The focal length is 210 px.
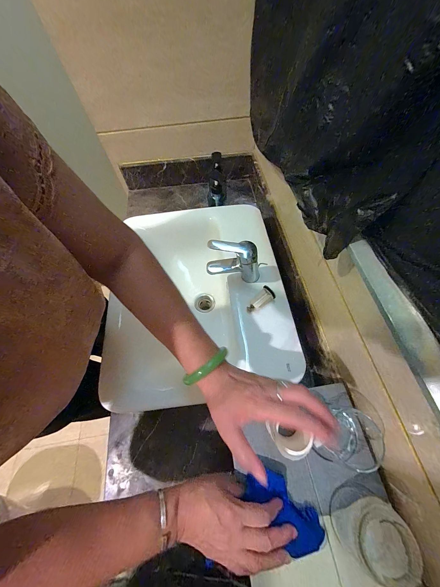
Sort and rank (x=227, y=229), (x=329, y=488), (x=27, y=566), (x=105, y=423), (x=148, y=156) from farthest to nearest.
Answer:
(x=105, y=423), (x=148, y=156), (x=227, y=229), (x=329, y=488), (x=27, y=566)

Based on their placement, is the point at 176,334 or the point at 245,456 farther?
the point at 176,334

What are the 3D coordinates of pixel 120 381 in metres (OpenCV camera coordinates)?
(-0.214, 0.188, 0.450)

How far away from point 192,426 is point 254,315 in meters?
0.29

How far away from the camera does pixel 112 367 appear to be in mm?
461

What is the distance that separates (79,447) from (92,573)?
1.05 meters

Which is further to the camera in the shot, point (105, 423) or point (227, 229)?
point (105, 423)

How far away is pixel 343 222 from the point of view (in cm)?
29.0

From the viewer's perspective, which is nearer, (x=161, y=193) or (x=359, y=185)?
(x=359, y=185)

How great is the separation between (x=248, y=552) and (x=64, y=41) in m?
1.08

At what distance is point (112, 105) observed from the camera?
663 millimetres

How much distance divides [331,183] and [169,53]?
25.72 inches

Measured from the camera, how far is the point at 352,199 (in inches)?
10.73

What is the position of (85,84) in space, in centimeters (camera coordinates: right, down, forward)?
(-39.1, -60.4, 60.2)

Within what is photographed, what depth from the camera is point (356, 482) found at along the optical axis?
0.32 m

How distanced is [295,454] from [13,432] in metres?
0.30

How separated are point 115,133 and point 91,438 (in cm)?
134.1

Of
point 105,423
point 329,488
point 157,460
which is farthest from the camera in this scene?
point 105,423

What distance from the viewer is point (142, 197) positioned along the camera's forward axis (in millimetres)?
830

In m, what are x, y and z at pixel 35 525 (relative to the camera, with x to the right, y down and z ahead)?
(-0.209, 0.261, 0.238)

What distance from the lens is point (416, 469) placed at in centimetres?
27.6

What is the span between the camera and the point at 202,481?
0.31 m

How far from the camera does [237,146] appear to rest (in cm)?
83.4
